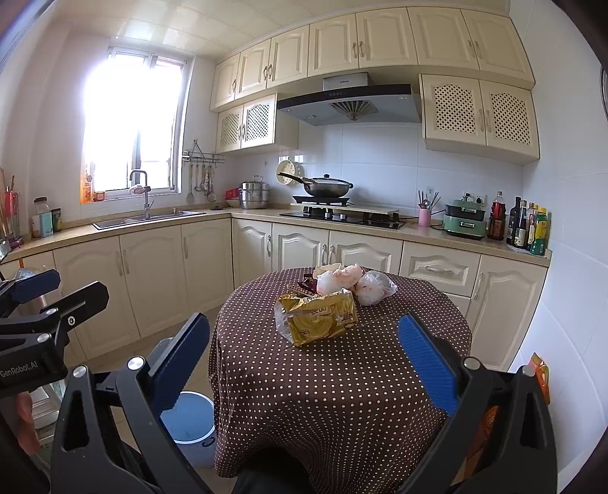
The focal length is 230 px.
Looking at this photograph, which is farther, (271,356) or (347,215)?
(347,215)

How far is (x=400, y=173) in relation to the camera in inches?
59.70

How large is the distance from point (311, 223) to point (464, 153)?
45.75 inches

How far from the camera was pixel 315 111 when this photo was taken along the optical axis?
144.1 centimetres

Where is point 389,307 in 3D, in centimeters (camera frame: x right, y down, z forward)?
(20.1, 13.8, 50.1)

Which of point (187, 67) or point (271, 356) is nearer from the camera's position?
point (271, 356)

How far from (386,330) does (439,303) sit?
210 millimetres

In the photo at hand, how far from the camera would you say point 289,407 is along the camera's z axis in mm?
271

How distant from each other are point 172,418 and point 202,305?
1.024 metres

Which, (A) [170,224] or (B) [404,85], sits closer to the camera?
(B) [404,85]

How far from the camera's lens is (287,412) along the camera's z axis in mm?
274

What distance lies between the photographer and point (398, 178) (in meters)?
1.534

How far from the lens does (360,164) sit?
167.3cm

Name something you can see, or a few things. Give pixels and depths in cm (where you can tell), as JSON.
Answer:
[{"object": "gold wrapper", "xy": [319, 317], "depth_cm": 38.9}, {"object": "clear bag", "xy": [374, 287]}]

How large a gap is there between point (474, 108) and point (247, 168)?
2.078 metres

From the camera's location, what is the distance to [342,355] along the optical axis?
0.347 metres

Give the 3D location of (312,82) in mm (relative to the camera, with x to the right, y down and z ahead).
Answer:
(73, -1179, 1369)

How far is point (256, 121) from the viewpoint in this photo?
1.761 meters
